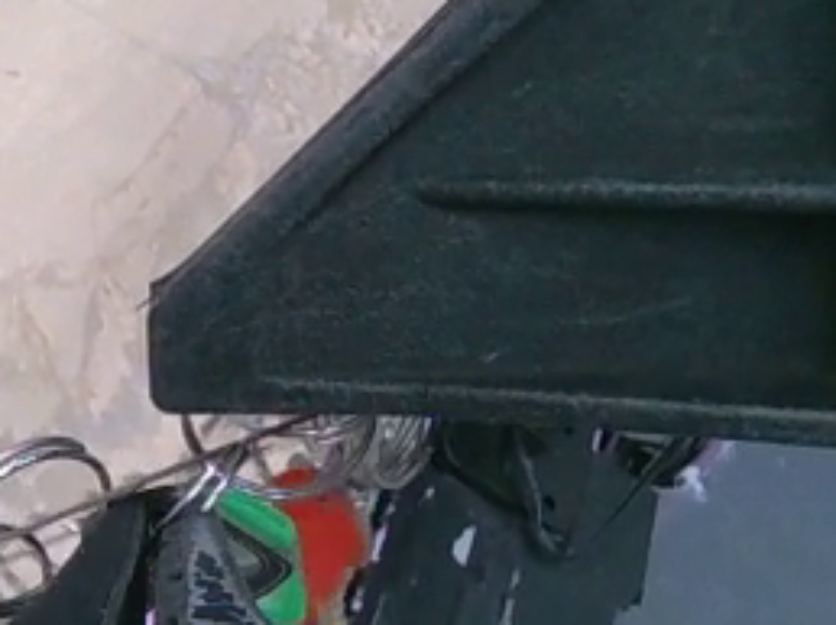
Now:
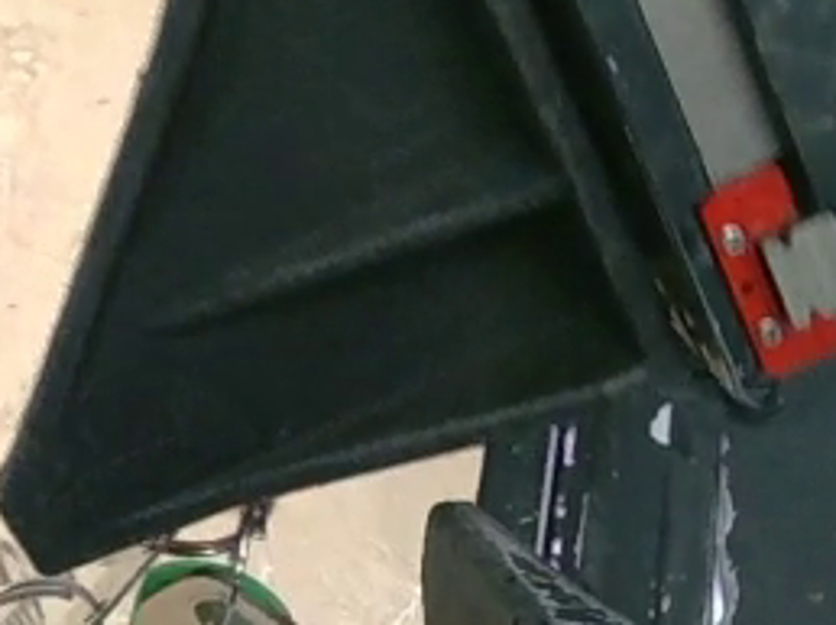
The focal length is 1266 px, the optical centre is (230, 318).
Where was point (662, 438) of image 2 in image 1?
[461, 558]
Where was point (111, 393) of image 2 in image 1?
moved
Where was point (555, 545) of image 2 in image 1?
out of view
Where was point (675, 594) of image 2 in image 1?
out of view
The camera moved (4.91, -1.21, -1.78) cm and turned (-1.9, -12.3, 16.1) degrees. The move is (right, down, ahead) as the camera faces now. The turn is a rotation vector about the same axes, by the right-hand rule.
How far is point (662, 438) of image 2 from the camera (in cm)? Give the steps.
Same point in image 1: (461, 558)
Lens distortion: small
With the camera's turn undone = (461, 558) rotated by (1.9, 12.3, -16.1) degrees = (810, 413)
Parallax in x = 810 − 662 = 148 px
Pixels from centre = 810 − 230 = 580 px
Depth = (focal length × move right − pixels from centre × move ahead) / parallax = (1266 × 4.91 − 580 × (-1.78)) / 148 = (6216.06 − (-1032.4)) / 148 = 7248.46 / 148 = 49.0 cm
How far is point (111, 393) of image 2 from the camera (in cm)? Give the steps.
Same point in image 1: it moved, so can't triangulate
Depth ≈ 14.5 cm
